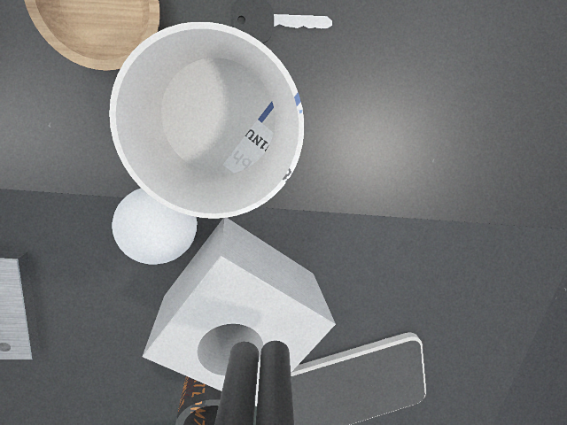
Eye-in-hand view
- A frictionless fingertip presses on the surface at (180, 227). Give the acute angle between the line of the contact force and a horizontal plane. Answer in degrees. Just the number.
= 42
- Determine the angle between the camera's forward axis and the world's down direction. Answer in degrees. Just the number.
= 22
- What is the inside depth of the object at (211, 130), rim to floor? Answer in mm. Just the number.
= 64
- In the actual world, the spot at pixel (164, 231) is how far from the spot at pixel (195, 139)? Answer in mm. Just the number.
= 57
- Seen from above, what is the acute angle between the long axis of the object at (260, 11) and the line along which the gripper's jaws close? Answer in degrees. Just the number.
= 1
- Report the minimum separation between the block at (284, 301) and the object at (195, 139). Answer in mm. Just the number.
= 24
